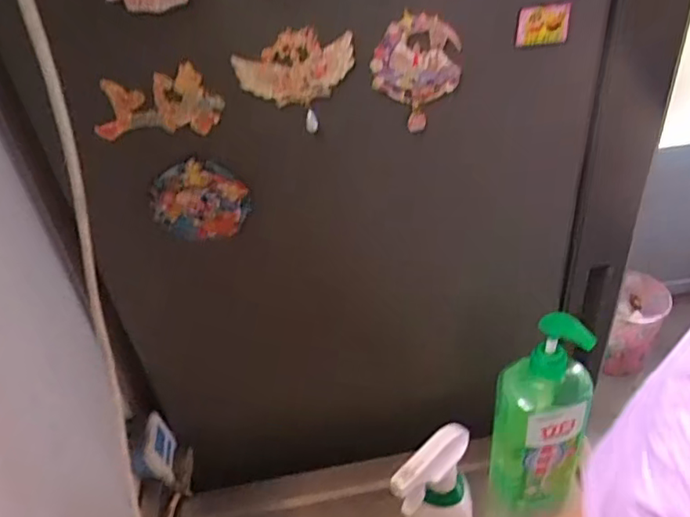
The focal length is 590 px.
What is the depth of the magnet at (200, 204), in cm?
55.2
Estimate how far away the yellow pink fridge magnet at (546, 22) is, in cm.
48.7
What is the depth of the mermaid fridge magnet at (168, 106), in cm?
48.8
